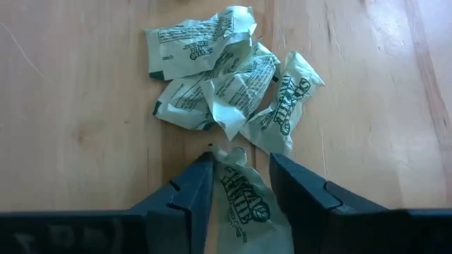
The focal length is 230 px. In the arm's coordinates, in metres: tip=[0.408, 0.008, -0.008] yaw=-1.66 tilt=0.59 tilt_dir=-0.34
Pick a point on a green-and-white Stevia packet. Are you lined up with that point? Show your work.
Green-and-white Stevia packet: pixel (267, 130)
Going straight down, the gripper lands at: (246, 164)
Error right in the picture ≈ 0.009 m
Error up in the picture ≈ 0.017 m
Picture right, in the arm's axes = (cos(yaw), sin(yaw)) = (cos(-1.66), sin(-1.66)) = (-0.089, -0.996)
Picture up, in the arm's axes = (-sin(yaw), cos(yaw)) = (0.996, -0.089)
Move = error right × picture right + error up × picture up = 0.009 × (-0.089, -0.996) + 0.017 × (0.996, -0.089) = (0.016, -0.010) m
Goal = tip + move = (0.408, 0.008) + (0.016, -0.010) = (0.424, -0.002) m
Distance to move = √(0.016² + (-0.010)²) = 0.019 m
Lined up (within 0.02 m)? 0.019 < 0.02, so yes
